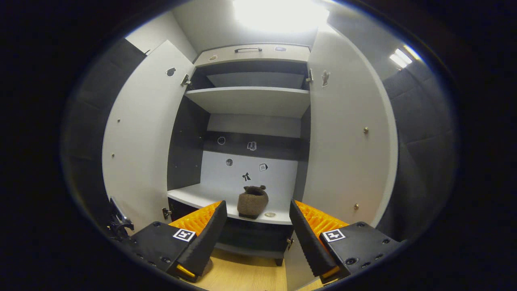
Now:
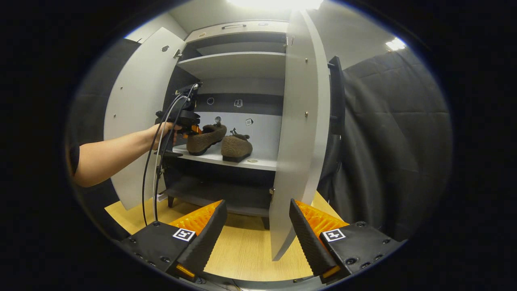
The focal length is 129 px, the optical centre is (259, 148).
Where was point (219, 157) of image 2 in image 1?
[234, 211]
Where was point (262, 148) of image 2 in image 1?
[278, 195]
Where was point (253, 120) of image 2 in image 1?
[267, 165]
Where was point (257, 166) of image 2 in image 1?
[276, 222]
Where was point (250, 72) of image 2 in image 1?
[266, 111]
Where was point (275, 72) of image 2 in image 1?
[293, 111]
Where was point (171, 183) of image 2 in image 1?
hidden
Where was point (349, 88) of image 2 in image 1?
hidden
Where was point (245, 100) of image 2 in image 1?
[259, 142]
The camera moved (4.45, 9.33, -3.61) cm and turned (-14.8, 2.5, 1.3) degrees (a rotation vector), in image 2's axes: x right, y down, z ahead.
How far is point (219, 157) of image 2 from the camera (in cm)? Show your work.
In image 1: (234, 211)
Lens distortion: too large to triangulate
Depth ≈ 42.2 cm
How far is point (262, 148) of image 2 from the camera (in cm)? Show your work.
In image 1: (278, 195)
Lens distortion: too large to triangulate
Depth ≈ 65.9 cm
